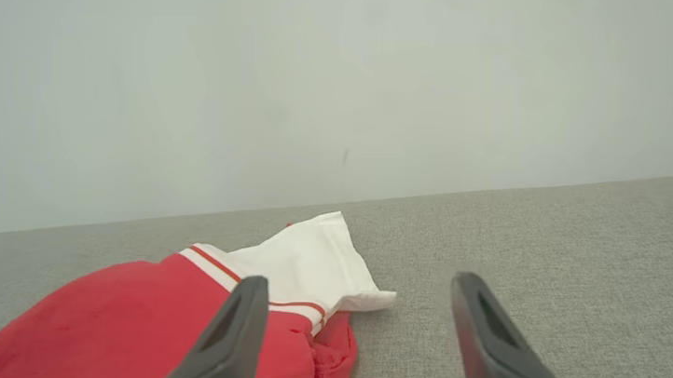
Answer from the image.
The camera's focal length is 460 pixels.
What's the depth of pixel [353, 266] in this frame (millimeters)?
It's roughly 283 millimeters from the lens.
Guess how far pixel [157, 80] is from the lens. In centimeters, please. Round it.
Roughly 63 centimeters.
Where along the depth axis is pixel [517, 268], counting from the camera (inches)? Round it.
Estimated at 11 inches.
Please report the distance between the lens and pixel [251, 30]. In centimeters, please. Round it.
Pixel [251, 30] sits about 58 centimeters away.
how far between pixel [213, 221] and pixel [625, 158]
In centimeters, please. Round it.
I'd say 49 centimeters.
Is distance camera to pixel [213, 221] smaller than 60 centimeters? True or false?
True.
